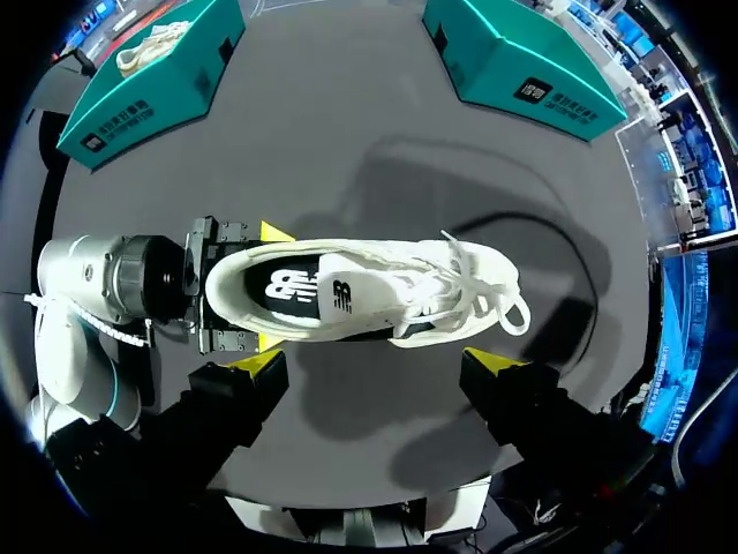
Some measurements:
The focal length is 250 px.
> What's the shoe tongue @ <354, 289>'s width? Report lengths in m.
0.040
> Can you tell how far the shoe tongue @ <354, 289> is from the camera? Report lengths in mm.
168
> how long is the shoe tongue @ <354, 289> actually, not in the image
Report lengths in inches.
2.6
